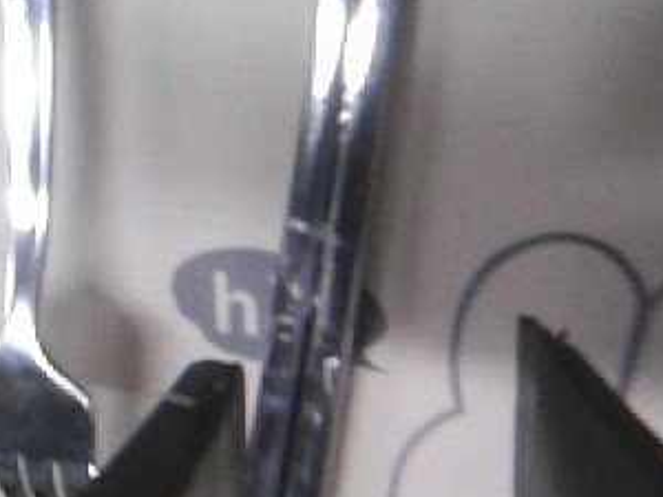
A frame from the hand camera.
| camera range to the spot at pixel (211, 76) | 0.15 meters. |
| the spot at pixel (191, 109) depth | 0.15 meters. |
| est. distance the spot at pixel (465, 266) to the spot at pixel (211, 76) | 0.04 meters. |
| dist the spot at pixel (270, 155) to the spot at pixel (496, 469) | 0.06 meters. |
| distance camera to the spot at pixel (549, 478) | 0.10 meters. |
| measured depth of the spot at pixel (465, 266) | 0.15 meters. |
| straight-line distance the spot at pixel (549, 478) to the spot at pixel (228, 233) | 0.07 meters. |
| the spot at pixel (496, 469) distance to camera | 0.16 meters. |
